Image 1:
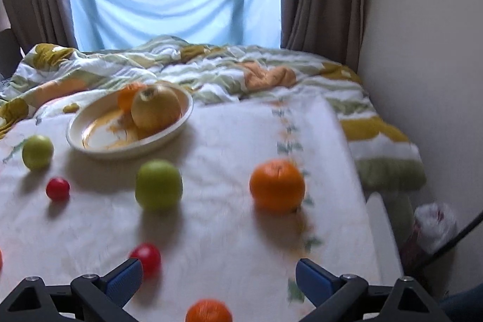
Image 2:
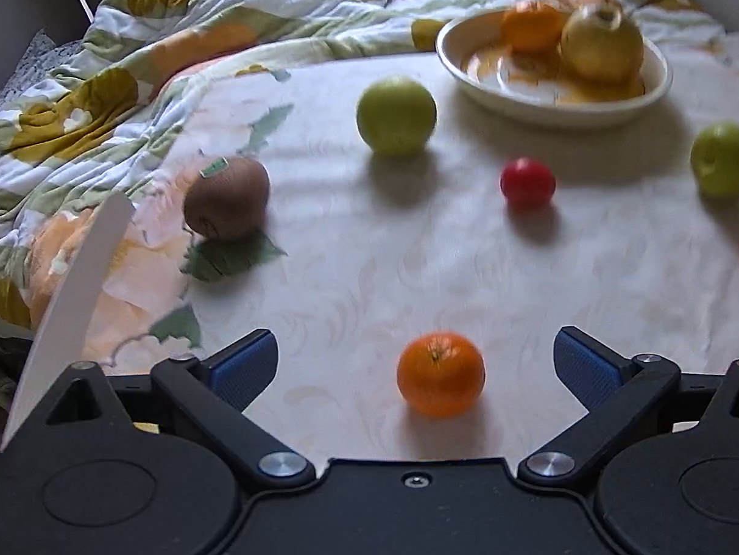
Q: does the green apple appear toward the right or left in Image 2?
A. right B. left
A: A
